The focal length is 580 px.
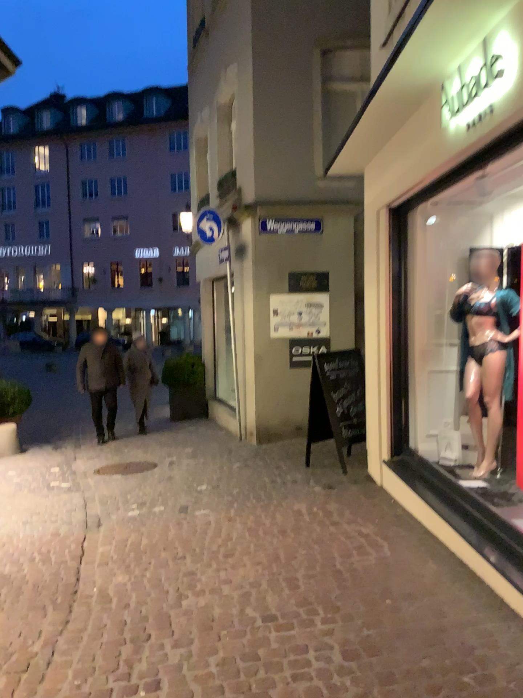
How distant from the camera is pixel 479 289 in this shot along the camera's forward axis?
14.8 ft

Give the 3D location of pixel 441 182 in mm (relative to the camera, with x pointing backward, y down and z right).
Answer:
(-3879, -1066, 1216)

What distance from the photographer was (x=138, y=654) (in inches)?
102

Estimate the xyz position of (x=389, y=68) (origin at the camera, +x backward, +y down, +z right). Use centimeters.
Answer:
(-331, -156, 74)

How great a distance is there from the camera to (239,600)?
3.09 metres

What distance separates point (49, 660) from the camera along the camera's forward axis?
259 cm

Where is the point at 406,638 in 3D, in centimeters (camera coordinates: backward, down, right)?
(-260, 133, 66)

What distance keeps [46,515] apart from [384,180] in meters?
3.96

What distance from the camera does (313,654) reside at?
98.8 inches

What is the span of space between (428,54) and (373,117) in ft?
3.40

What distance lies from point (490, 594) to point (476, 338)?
210 centimetres

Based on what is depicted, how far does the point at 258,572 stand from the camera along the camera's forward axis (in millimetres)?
3438

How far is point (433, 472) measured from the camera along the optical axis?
438cm

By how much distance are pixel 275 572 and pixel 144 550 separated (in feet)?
3.33

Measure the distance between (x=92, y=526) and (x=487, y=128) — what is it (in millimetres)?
3883

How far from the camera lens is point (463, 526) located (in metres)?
3.58

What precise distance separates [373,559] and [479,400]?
167 cm

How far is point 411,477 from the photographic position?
4574mm
